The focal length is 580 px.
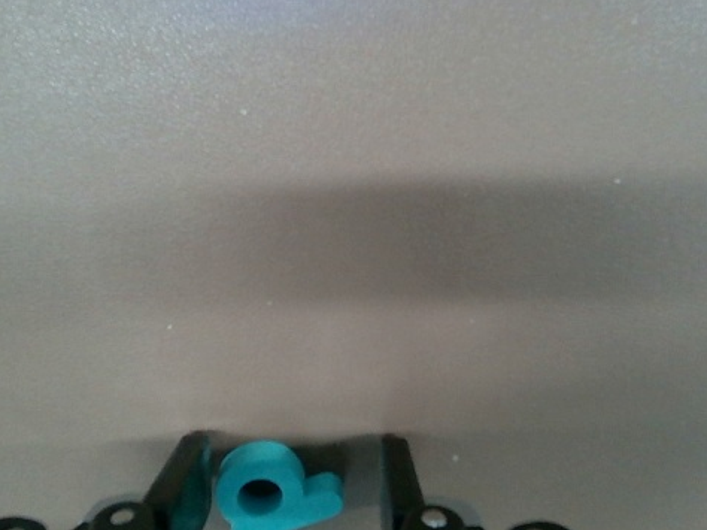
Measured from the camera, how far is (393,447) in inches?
5.84

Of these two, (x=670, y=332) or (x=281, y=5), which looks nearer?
(x=281, y=5)

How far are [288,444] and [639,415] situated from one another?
0.313 feet

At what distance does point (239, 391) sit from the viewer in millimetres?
153

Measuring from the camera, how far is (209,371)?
0.498 feet

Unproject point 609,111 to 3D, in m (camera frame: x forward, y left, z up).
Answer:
(0.139, -0.061, 0.037)

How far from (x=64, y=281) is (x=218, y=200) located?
45 millimetres

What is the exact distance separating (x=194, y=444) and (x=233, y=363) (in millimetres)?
23

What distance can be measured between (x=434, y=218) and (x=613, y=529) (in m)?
0.104

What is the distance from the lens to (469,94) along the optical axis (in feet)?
0.452

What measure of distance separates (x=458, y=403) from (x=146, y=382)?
0.274 feet

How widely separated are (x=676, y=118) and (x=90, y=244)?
0.148 meters

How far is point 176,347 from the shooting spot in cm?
15.0

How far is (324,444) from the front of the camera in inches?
6.20

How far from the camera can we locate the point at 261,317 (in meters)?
0.149

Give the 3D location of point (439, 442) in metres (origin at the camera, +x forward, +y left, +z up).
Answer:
(0.158, -0.023, -0.048)

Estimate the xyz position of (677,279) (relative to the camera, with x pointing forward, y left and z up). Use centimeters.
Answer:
(14.9, -8.3, -0.4)

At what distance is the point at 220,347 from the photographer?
0.494 ft

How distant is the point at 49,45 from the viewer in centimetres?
13.3
